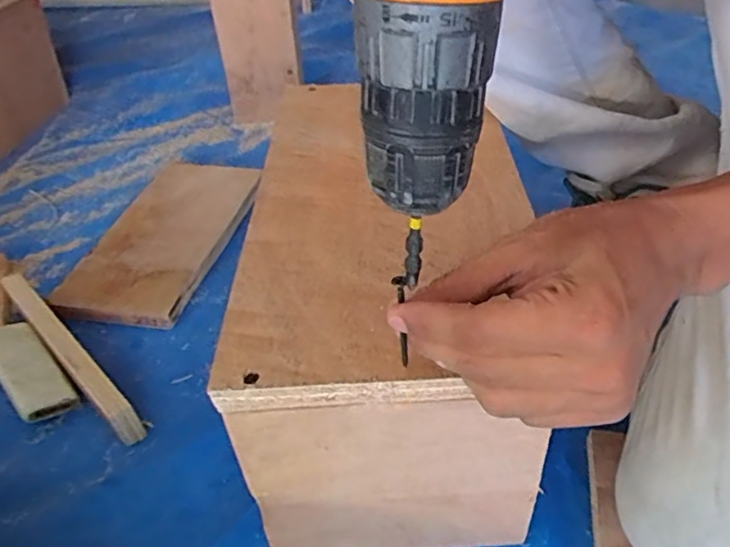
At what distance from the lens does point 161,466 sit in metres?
0.453

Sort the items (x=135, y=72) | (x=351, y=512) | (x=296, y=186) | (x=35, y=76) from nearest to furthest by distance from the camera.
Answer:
(x=351, y=512)
(x=296, y=186)
(x=35, y=76)
(x=135, y=72)

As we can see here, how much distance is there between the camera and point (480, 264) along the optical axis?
250mm

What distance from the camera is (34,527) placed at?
0.420 meters

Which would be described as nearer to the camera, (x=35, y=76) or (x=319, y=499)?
(x=319, y=499)

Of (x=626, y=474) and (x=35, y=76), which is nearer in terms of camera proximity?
(x=626, y=474)

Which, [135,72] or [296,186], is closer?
[296,186]

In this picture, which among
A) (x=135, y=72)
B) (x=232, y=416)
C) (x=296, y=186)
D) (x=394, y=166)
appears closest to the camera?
(x=394, y=166)

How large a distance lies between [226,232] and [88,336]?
175 millimetres

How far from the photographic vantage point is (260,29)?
0.804 meters

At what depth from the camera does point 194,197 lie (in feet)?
2.309

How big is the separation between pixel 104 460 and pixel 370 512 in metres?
0.226

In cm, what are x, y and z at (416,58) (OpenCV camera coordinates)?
(1.6, -6.4, 17.4)

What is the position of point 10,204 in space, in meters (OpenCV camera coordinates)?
(-0.431, -0.084, 0.744)

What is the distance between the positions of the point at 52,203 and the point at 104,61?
20.11 inches

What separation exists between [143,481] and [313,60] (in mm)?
776

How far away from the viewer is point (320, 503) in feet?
1.122

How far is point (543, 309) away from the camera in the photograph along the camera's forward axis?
20.7cm

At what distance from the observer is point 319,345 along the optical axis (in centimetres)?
29.0

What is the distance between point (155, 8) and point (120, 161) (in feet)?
2.301

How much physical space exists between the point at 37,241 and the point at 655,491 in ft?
2.172

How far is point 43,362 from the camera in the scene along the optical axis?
1.670 ft

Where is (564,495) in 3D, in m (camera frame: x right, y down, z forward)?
(0.137, 0.153, 0.393)
